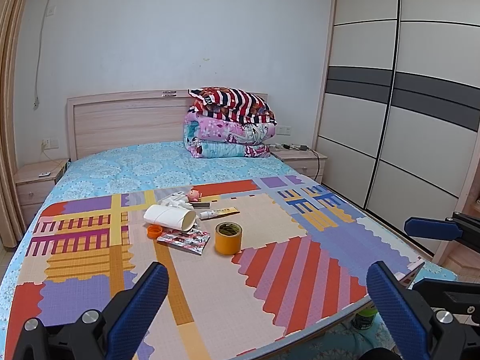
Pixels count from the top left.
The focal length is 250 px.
Query: Counting pixel columns from the left edge, does the orange cap at x=154, y=232 come after the middle column?
Result: No
Query: If someone behind the camera can't find the green-white bottle at x=365, y=318, should I say check to the right or left of the yellow tape roll?
Result: Right
Query: Looking through the back of a transparency of this image, is the white cardboard tube at x=169, y=218 on the right or left of the green-white bottle at x=365, y=318?
Result: Right
